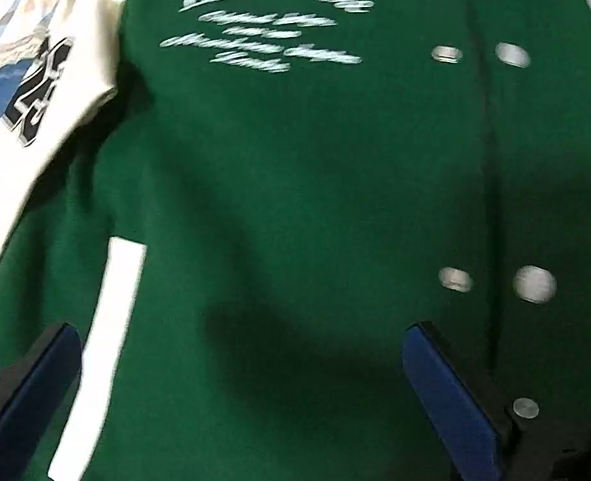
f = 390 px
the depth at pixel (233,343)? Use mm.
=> Estimated at 165mm.
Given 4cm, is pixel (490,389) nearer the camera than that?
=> no
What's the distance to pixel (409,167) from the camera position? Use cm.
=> 16.1cm from the camera.
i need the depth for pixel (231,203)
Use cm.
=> Looks like 18.1cm.
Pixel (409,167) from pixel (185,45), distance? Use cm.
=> I'd say 15.2cm.
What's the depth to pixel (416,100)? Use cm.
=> The depth is 16.6cm.
